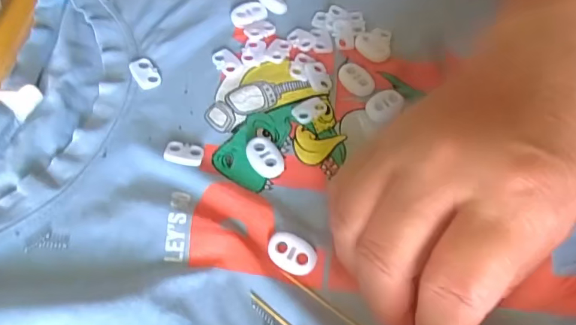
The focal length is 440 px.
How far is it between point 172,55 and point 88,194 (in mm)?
91

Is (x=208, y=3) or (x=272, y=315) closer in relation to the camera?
(x=272, y=315)

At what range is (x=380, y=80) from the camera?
0.248 m

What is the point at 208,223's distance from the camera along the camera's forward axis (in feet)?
0.652

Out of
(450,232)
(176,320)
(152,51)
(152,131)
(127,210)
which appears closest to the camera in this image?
(450,232)

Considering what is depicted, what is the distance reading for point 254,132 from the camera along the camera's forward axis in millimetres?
230

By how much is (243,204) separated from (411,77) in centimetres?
12.1

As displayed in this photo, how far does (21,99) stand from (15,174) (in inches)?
1.48

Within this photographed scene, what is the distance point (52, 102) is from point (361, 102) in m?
0.161

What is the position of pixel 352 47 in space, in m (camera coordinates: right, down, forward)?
(0.038, -0.068, 0.259)

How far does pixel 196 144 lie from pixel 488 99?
0.135 m

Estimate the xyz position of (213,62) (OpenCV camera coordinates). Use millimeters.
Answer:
(-42, -56, 249)

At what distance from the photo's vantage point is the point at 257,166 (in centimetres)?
21.5

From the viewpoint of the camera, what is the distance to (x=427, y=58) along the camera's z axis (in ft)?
0.831

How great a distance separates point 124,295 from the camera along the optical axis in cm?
18.0

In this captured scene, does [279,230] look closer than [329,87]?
Yes

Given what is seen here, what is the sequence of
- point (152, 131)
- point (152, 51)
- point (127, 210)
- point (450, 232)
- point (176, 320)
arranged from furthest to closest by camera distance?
point (152, 51)
point (152, 131)
point (127, 210)
point (176, 320)
point (450, 232)

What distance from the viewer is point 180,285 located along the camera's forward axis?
7.35 inches

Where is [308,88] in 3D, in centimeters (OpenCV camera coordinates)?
(1.1, -4.1, 24.4)

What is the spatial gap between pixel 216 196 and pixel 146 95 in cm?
7.2

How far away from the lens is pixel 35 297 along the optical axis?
0.177 meters

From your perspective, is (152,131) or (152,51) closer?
(152,131)

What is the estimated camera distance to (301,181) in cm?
21.8
